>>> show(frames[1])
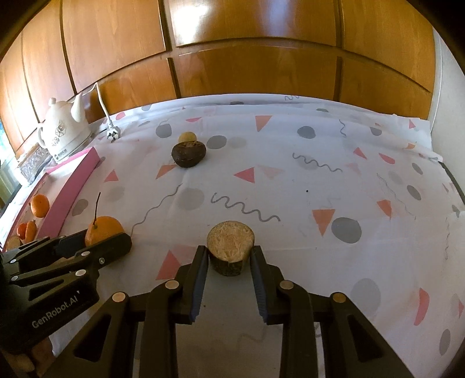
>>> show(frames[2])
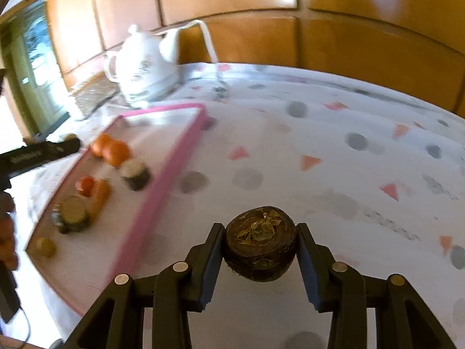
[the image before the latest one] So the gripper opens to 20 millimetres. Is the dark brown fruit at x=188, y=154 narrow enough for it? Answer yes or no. No.
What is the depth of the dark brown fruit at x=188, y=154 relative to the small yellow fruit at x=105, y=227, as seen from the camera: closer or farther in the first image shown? Farther.
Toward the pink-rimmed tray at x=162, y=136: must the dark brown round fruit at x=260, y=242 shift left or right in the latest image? Left.
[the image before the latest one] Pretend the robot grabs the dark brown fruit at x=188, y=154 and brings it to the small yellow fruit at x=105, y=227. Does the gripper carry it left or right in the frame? Left.
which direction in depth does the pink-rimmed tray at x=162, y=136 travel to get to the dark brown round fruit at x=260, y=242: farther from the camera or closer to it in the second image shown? Closer.
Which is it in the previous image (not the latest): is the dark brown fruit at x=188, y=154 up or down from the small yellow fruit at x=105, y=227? Up.
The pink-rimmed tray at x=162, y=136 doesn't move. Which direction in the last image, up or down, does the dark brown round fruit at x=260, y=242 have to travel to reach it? Up.
